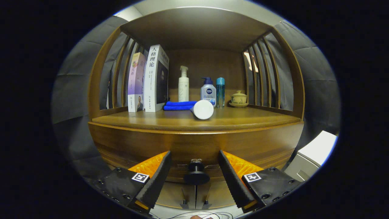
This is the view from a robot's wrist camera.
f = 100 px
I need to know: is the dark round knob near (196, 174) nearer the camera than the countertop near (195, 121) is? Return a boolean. true
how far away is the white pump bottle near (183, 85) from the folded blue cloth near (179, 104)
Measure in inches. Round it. Measured point to point, the folded blue cloth near (179, 104) and the white pump bottle near (183, 85) are 4 inches apart.
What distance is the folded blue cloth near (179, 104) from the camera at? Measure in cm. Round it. The folded blue cloth near (179, 104) sits 32 centimetres from the camera.
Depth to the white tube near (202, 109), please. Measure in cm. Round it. The distance between the lens and the white tube near (202, 109) is 17 centimetres.
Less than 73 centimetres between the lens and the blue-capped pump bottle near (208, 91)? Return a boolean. true
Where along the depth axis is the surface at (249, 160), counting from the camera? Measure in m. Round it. Relative to the camera, the surface at (249, 160) sits at a depth of 0.15 metres.
